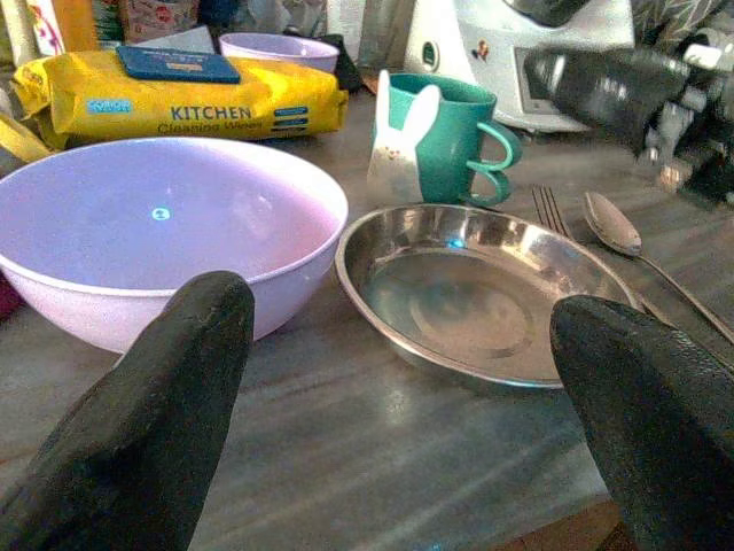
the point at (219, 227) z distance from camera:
24.6 cm
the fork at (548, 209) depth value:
39.1 cm
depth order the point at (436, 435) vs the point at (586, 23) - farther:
the point at (586, 23)
